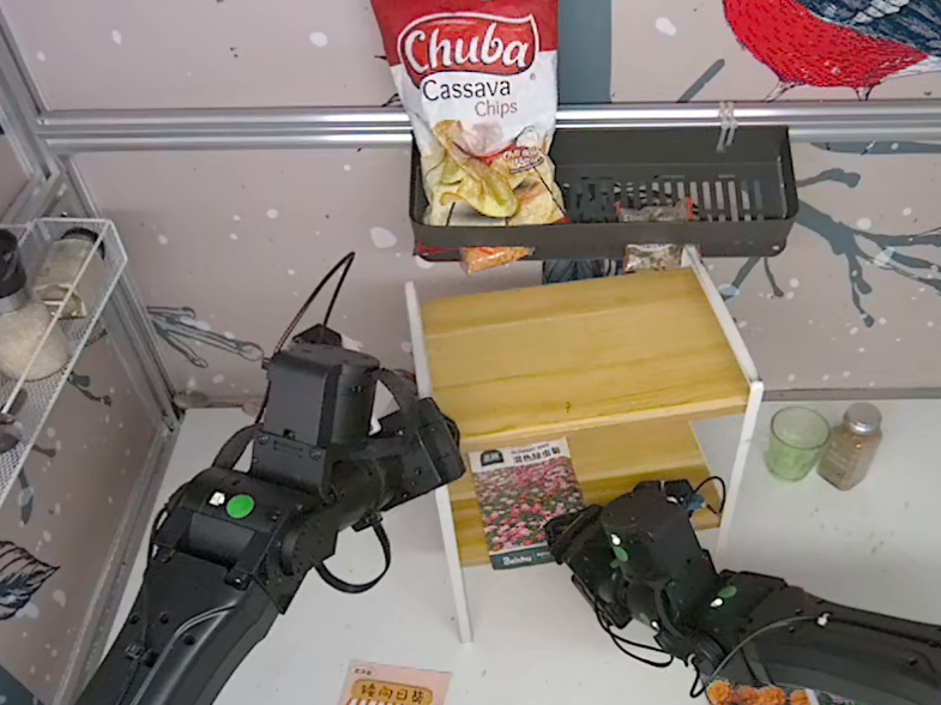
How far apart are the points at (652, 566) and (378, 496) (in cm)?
22.8
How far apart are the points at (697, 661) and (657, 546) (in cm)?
9.3
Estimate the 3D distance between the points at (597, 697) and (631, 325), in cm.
40.1
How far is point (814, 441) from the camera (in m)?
1.123
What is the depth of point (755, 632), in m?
0.631
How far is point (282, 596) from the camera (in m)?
0.500
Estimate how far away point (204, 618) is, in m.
0.458
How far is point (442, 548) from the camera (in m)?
0.838
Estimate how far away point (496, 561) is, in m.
0.867
